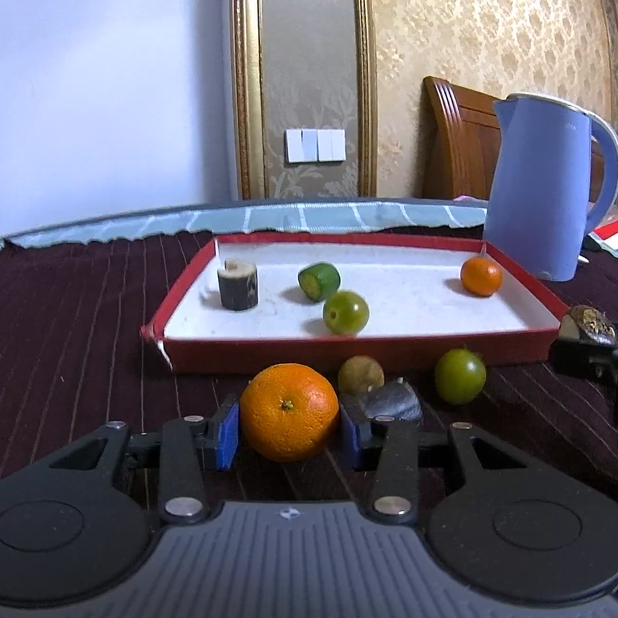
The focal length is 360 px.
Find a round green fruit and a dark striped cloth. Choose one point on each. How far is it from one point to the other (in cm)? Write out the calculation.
Round green fruit: pixel (346, 312), depth ≈ 25.4 cm
Dark striped cloth: pixel (43, 357), depth ≈ 24.9 cm
Offset across the image ≈ 25.2 cm
Depth offset = 25.4 - 24.9 = 0.5 cm
Straight-line distance = √(offset across the image² + depth offset²) = √(25.2² + 0.5²) = 25.2 cm
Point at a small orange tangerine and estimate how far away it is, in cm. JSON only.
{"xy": [481, 273], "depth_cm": 30.9}
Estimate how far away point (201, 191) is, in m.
0.932
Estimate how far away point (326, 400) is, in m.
0.134
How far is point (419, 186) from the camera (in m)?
1.111
